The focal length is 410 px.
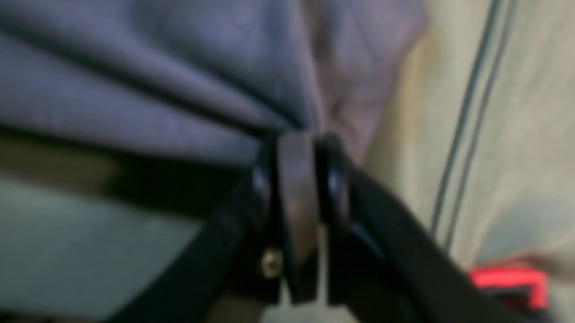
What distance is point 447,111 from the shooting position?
15.2 cm

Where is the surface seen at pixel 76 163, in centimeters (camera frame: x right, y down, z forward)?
(-7.3, 0.1, 14.8)

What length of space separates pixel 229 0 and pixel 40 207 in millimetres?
103

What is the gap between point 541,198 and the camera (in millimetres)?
152

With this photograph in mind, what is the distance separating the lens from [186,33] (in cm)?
13.3

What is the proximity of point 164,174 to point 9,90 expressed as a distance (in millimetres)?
53

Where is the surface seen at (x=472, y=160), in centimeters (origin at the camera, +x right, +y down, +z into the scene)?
(7.1, 0.0, 15.2)

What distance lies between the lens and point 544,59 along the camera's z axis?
0.151m

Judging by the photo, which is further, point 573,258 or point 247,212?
point 573,258

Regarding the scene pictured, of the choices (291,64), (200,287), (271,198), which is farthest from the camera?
(291,64)

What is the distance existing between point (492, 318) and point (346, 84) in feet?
0.304

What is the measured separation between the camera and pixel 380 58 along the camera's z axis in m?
0.139

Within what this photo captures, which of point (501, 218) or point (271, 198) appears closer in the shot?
point (271, 198)

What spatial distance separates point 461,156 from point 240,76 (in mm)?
87

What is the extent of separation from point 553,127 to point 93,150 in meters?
0.169

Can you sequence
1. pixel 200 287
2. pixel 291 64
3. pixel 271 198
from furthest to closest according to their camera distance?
pixel 291 64 → pixel 271 198 → pixel 200 287

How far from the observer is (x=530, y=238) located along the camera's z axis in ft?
0.498

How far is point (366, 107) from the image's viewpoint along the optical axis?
142 millimetres

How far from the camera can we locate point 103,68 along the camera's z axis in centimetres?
13.6

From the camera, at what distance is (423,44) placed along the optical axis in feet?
0.497

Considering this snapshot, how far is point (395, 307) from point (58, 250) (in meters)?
0.137

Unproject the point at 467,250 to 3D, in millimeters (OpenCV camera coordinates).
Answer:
(70, 35, 152)

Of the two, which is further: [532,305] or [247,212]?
[532,305]
